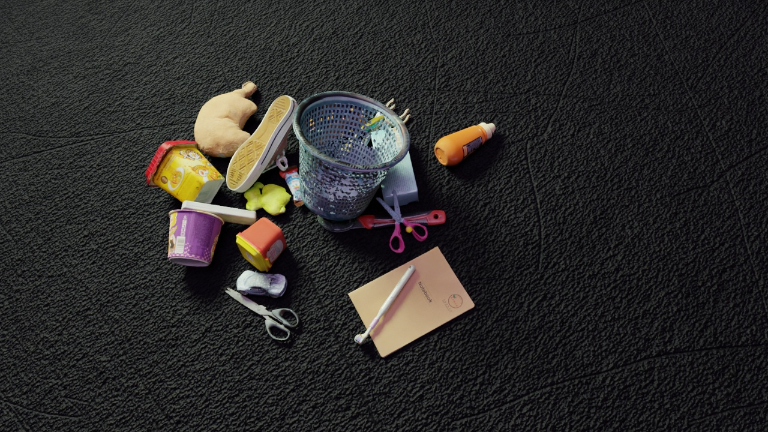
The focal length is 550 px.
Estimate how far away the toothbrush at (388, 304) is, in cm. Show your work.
Edges: (415, 267), (356, 343)
True size parallel to the image plane: about 18.8 cm
Size in the image = sqrt((415 - 356)^2 + (343 - 267)^2) = 96 px
Depth = focal length * true size / size in the image = 550 * 18.8 / 96 = 107.7 cm
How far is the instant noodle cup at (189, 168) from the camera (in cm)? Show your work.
Edges: (146, 178), (224, 178)
True size parallel to the image plane: about 16.9 cm
Size in the image = 224 - 146 = 78 px
Depth = focal length * true size / size in the image = 550 * 16.9 / 78 = 119.2 cm
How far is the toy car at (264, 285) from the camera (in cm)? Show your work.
Edges: (236, 281), (287, 286)
True size parallel to the image plane: about 10.3 cm
Size in the image = sqrt((287 - 236)^2 + (286 - 281)^2) = 51 px
Depth = focal length * true size / size in the image = 550 * 10.3 / 51 = 111.1 cm
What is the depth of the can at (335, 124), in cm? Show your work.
Edges: (301, 123), (366, 122)
True size parallel to the image plane: about 14.8 cm
Size in the image = sqrt((366 - 301)^2 + (123 - 122)^2) = 65 px
Depth = focal length * true size / size in the image = 550 * 14.8 / 65 = 125.2 cm
